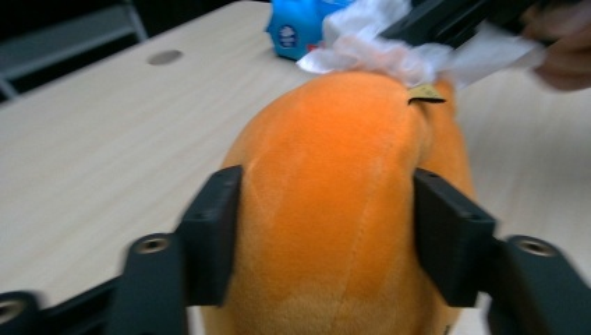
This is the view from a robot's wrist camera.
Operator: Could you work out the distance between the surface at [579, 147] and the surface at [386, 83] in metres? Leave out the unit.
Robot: 0.225
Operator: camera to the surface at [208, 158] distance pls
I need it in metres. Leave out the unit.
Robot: 0.268
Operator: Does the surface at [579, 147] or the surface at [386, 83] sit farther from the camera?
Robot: surface at [579, 147]
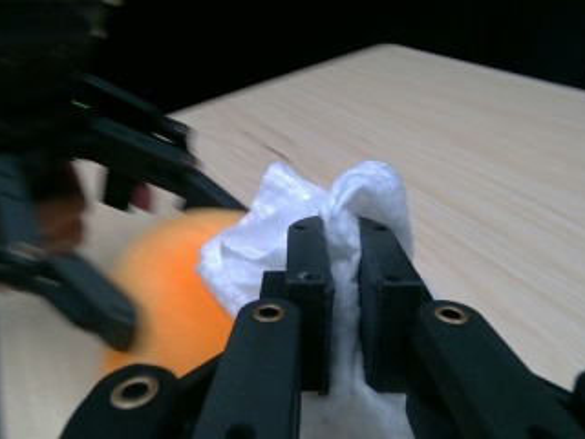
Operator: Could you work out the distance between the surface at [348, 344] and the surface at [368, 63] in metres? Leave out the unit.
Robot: 0.583
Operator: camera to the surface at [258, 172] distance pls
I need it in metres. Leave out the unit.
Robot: 0.380
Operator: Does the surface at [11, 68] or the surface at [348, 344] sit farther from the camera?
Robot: surface at [11, 68]
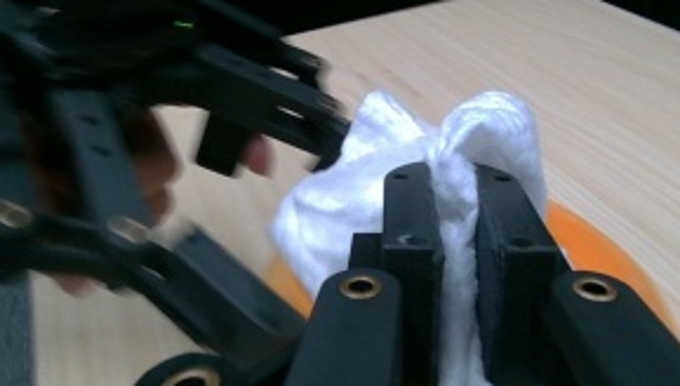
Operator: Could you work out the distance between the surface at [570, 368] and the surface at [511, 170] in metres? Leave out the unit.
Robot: 0.041
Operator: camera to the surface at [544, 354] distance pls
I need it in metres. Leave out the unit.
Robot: 0.069
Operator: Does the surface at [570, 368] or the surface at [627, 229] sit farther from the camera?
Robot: surface at [627, 229]
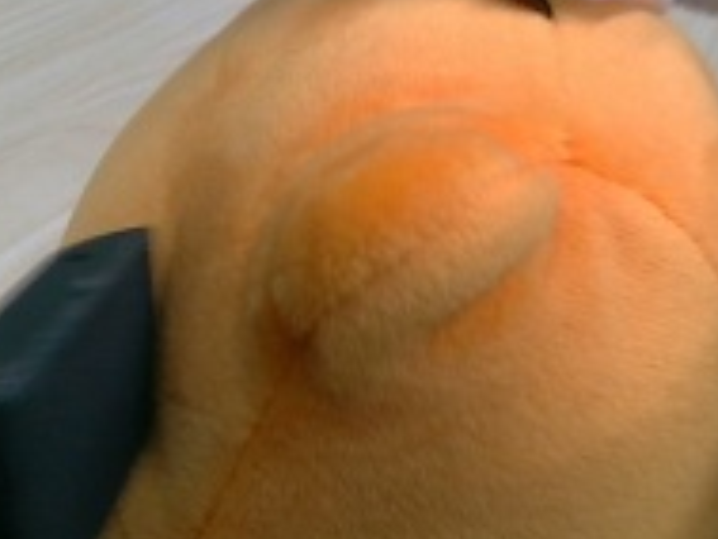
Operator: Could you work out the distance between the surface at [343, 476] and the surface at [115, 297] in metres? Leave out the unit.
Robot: 0.027
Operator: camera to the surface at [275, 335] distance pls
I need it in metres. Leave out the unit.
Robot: 0.079
